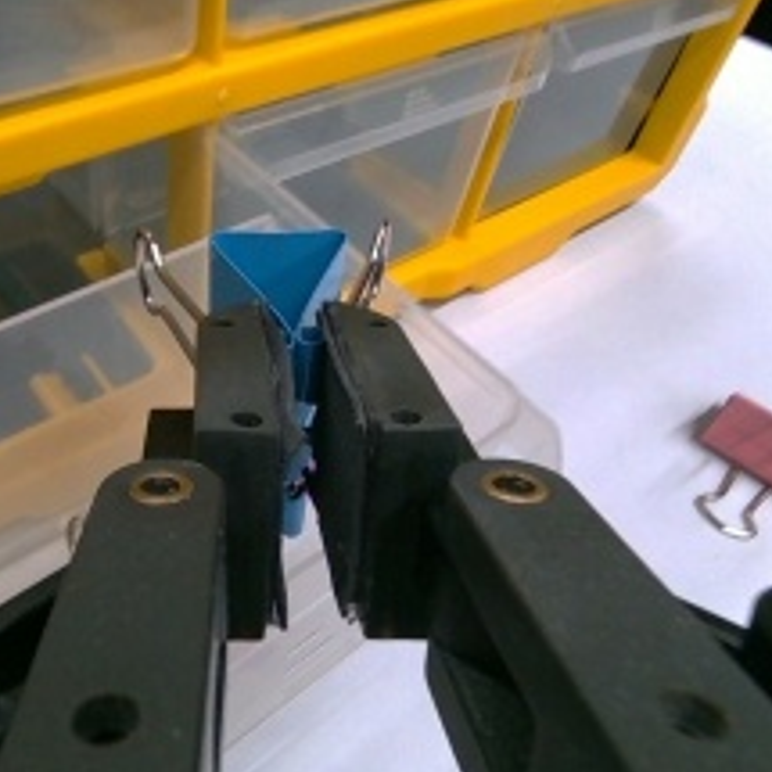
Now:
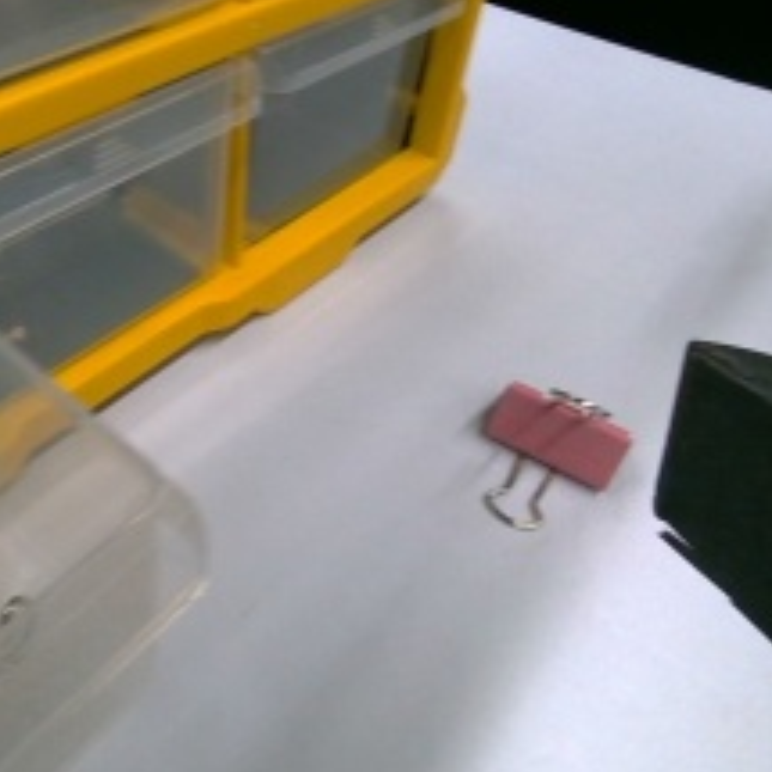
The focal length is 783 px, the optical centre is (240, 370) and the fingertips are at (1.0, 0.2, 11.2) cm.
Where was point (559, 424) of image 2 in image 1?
out of view
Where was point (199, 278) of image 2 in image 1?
[426, 245]
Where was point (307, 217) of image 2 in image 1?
[527, 204]
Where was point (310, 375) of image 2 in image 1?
[521, 355]
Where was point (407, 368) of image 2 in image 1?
[618, 364]
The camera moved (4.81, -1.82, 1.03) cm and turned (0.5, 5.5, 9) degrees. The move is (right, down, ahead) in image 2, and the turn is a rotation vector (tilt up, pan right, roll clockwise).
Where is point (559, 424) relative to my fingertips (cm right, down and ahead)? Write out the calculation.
Match in image 1: out of view, so can't triangulate
Depth ~ 25.4 cm
Right of the camera = (x - centre x) * depth / focal length = (559 - 240) * 25.4 / 783 = 10.3 cm
Down from the camera = (y - centre y) * depth / focal length = (424 - 370) * 25.4 / 783 = 1.8 cm
Offset = (right, down, depth) - fingertips = (10.3, 1.8, 25.4) - (1.0, 0.2, 11.2) = (9.3, 1.6, 14.2) cm
Between the fingers? no
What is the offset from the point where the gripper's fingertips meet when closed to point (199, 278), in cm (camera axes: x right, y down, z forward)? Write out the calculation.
Match in image 1: (426, 245)
Lens distortion: small
With the camera's turn undone = (426, 245) rotated by (-0.5, -5.5, -9) degrees = (327, 233)
Parallax in x = 327 - 199 = 128 px
Pixels from centre = 327 - 240 = 87 px
Depth = (focal length * move right - pixels from centre * move ahead) / parallax = (783 * 4.81 - 87 * 1.03) / 128 = (3766.23 - 89.61) / 128 = 3676.62 / 128 = 28.7 cm
Right of the camera = (x - centre x) * depth / focal length = (199 - 240) * 28.7 / 783 = -1.5 cm
Down from the camera = (y - centre y) * depth / focal length = (278 - 370) * 28.7 / 783 = -3.4 cm
Offset = (right, down, depth) - fingertips = (-1.5, -3.4, 28.7) - (1.0, 0.2, 11.2) = (-2.5, -3.6, 17.5) cm
Between the fingers? no
